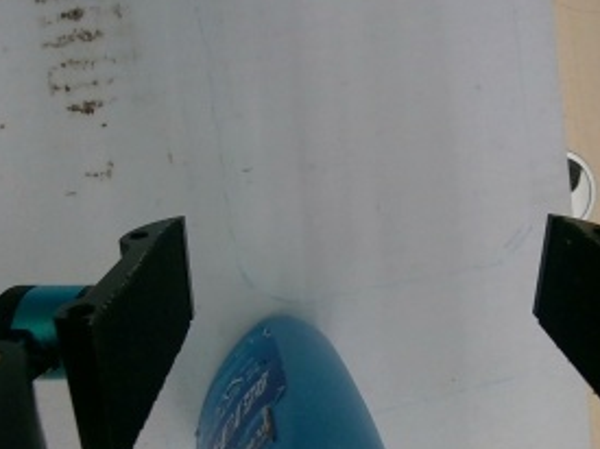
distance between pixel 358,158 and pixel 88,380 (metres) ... 0.213
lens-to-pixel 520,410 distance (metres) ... 0.287
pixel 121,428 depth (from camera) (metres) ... 0.072
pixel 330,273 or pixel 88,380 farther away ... pixel 330,273
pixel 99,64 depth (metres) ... 0.238
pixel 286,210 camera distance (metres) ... 0.257
